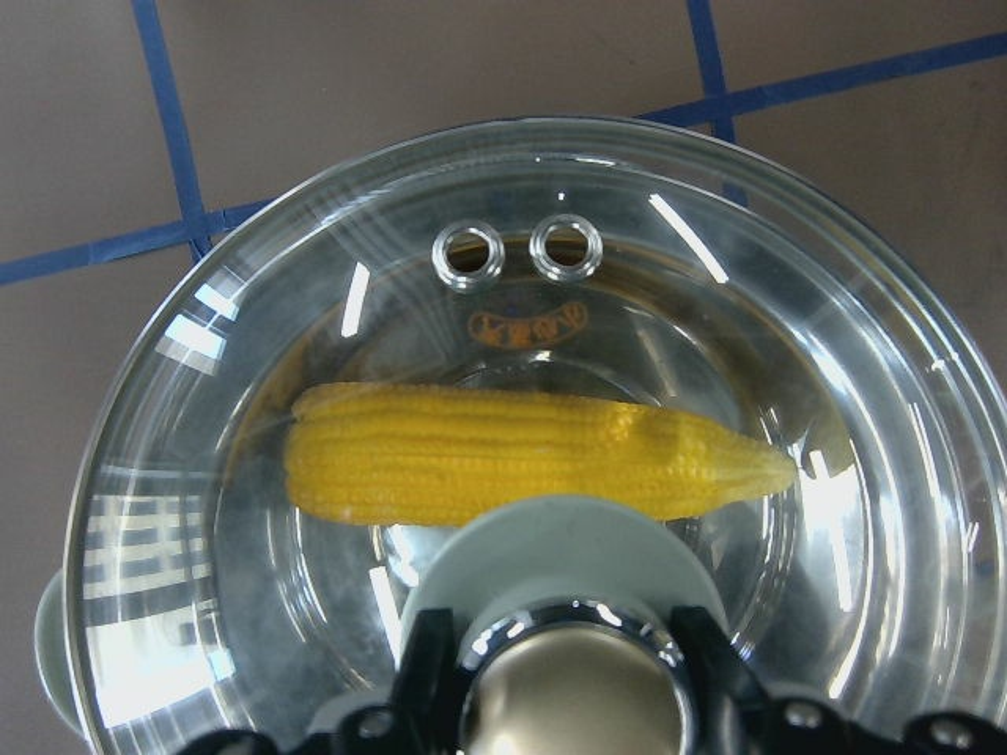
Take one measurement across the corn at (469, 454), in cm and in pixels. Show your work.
Physical span ≈ 17.1 cm
Opposite edges: (285, 454), (781, 454)
Apparent span = 781 - 285 = 496 px
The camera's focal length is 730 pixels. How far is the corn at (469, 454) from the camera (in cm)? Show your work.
Depth = focal length × physical span / apparent span = 730 × 17.1 / 496 = 25.2 cm
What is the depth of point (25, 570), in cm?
34.0
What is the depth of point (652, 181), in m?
0.20
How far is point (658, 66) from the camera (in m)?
0.32
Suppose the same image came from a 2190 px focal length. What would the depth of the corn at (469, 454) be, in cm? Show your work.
Depth = focal length × physical span / apparent span = 2190 × 17.1 / 496 = 75.5 cm
